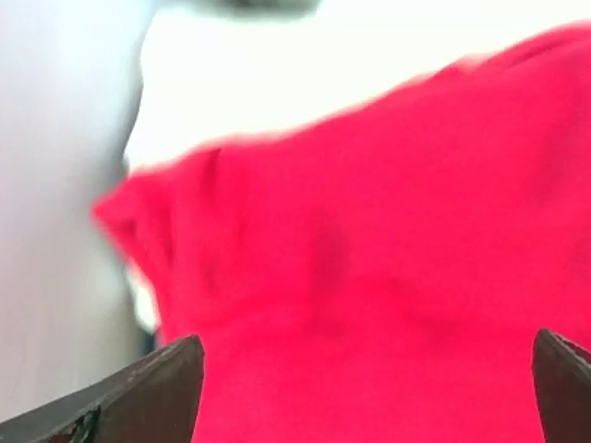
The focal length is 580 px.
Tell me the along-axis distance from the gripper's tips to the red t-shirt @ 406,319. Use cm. 6.5 cm forward.
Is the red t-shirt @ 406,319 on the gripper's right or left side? right
